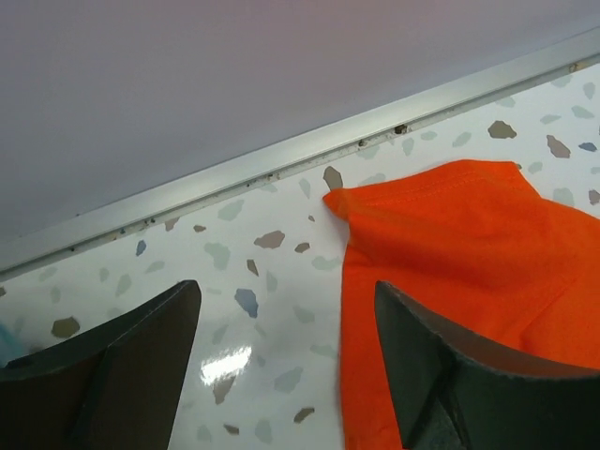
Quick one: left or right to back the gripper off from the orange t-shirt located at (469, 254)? left
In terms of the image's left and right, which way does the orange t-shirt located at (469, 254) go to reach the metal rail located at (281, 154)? left
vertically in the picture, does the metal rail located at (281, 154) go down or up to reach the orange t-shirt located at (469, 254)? down
